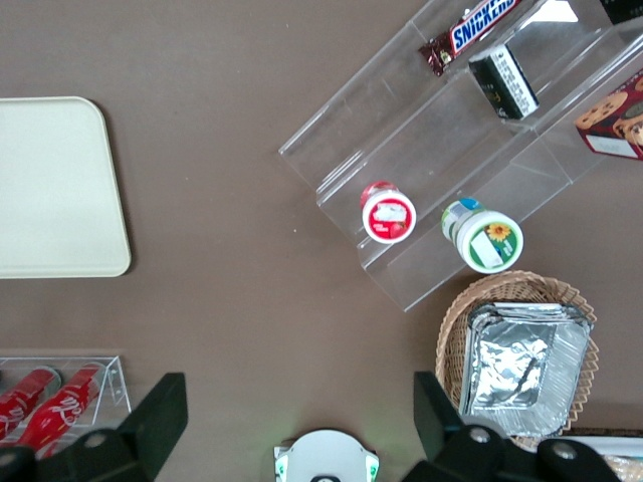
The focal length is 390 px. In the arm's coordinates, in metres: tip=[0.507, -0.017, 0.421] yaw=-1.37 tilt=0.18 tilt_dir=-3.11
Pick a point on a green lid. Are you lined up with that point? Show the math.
Green lid: pixel (488, 236)
Where the gripper would land: (327, 201)
Offset right in the picture ~ 0.146 m
Offset up in the picture ~ -0.003 m
Picture right, in the arm's axes = (cos(yaw), sin(yaw)) = (cos(-1.37), sin(-1.37)) = (0.199, -0.980)
Picture up, in the arm's axes = (-sin(yaw), cos(yaw)) = (0.980, 0.199)
Move = offset right * picture right + offset up * picture up = 0.146 * (0.199, -0.980) + (-0.003) * (0.980, 0.199) = (0.026, -0.144) m
Goal = tip + move = (0.507, -0.017) + (0.026, -0.144) = (0.533, -0.161) m
Distance to move = sqrt(0.026**2 + (-0.144)**2) = 0.146 m
Lined up (within 0.02 m)? 0.146 >= 0.02, so no
